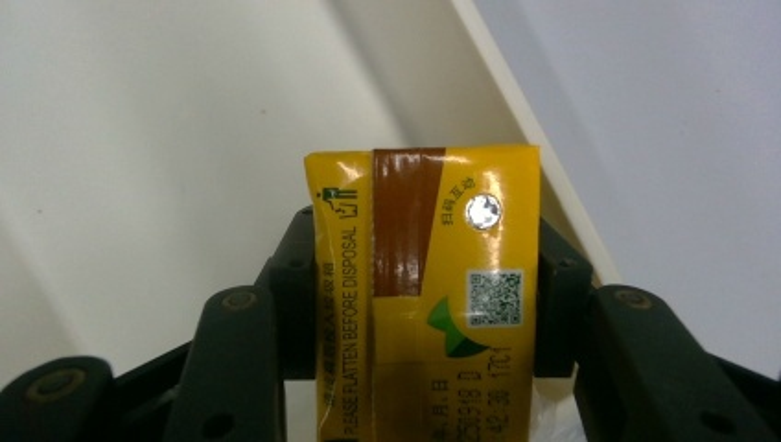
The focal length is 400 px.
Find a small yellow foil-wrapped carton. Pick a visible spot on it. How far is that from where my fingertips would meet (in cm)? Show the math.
Where the fingertips would meet: at (421, 244), depth: about 11.2 cm
Small yellow foil-wrapped carton: at (426, 212), depth: about 7.4 cm
Ahead = object depth - fingertip depth = 7.4 - 11.2 = -3.8 cm
Right of the fingertips: about -0.2 cm
Down from the fingertips: about -0.8 cm
Total distance = sqrt(ahead^2 + right^2 + down^2) = sqrt((-3.8)^2 + (-0.2)^2 + (-0.8)^2) = 3.9 cm
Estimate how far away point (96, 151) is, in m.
0.176
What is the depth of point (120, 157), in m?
0.176
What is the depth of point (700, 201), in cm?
17.9
